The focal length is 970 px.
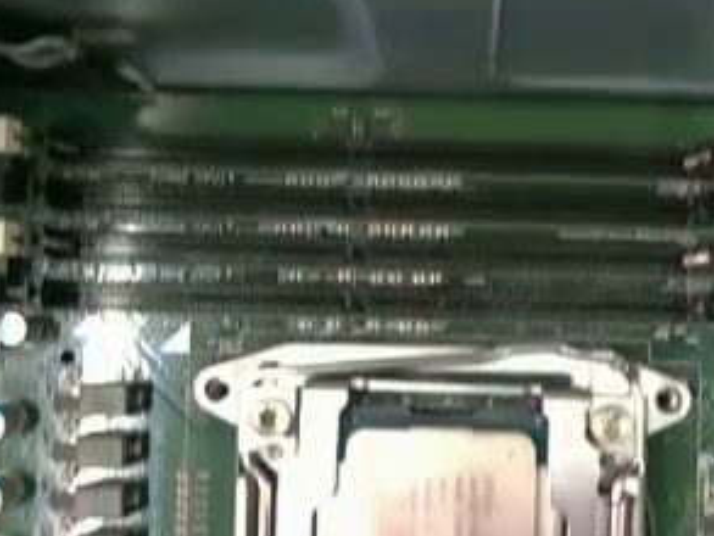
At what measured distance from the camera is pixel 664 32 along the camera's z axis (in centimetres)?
16.4

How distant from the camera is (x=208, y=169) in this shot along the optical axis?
0.209 m

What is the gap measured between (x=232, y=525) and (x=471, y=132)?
0.313 feet

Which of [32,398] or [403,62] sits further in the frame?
[32,398]

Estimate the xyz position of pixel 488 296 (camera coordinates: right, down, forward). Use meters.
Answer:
(0.028, 0.006, 0.200)

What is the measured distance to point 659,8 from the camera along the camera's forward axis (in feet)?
0.497

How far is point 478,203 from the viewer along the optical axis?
201mm

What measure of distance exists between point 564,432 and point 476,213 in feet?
0.159

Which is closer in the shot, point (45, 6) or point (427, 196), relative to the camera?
point (45, 6)

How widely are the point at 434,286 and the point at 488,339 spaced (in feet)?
0.052

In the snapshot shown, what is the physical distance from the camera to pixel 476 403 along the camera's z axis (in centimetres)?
19.5

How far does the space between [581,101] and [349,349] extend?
7.1 cm

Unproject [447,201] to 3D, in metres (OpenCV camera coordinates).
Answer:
(0.019, -0.014, 0.202)

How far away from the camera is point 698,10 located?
0.151 m

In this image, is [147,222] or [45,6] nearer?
[45,6]

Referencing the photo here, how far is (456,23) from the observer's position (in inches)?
6.50

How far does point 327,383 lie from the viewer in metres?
0.198

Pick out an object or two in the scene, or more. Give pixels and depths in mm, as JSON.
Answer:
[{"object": "cpu cover", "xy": [620, 481], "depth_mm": 191}]
